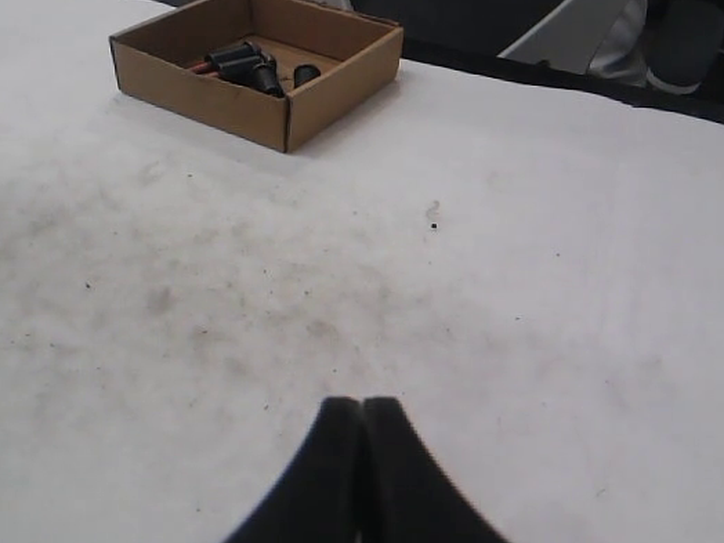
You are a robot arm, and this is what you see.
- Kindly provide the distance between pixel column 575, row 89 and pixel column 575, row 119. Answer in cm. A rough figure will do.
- 6 cm
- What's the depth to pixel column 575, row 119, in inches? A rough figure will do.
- 20 in
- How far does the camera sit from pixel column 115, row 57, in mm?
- 474 mm
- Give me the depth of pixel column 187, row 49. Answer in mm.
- 529 mm
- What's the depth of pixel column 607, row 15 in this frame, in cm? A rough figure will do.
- 78 cm
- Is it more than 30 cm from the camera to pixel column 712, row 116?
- yep
